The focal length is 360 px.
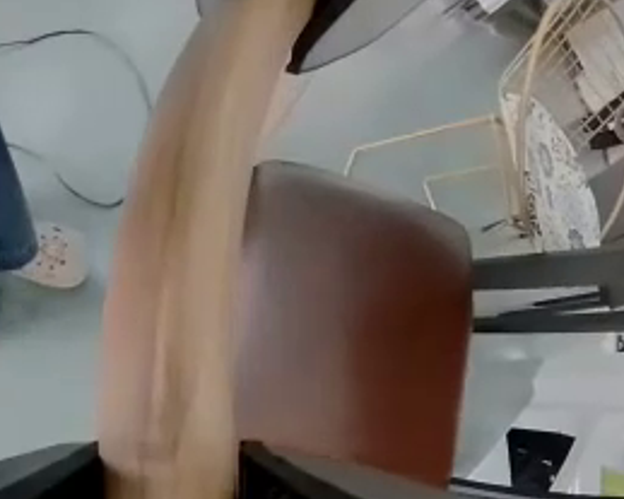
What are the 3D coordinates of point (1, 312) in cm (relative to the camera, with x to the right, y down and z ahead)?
(-59.6, 12.6, 52.7)

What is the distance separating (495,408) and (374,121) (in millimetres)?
1081

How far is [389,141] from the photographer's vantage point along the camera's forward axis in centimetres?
121.7

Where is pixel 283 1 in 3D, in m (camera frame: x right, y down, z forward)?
(-0.005, -0.080, 0.108)

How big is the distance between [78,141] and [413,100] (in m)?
1.183

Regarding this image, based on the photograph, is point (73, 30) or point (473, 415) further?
point (473, 415)

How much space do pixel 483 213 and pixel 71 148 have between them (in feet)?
4.734

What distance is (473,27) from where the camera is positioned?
2032 millimetres

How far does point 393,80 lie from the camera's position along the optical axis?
4.390ft

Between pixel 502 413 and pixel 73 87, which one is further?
pixel 502 413

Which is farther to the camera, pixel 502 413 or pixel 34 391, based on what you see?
pixel 502 413

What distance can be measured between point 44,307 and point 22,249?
166 mm

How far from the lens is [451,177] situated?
1389 mm

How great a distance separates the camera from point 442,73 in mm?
1590

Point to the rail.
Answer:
(198, 203)

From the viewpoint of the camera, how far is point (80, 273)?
630 millimetres

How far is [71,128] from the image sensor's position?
650mm

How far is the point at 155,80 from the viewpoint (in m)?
0.785
